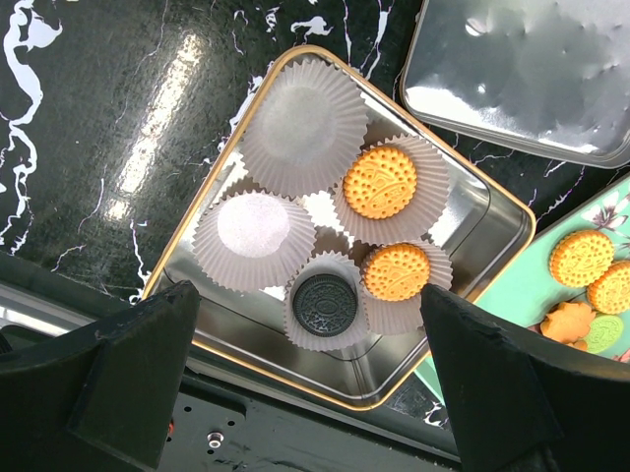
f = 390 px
If I push the mint-green tray at (x=526, y=290) from its left side, will it move toward the centre or away from the centre of the photo?

Away from the centre.

Which side of the image centre has room free of the mint-green tray at (x=526, y=290), left or right?

Left.

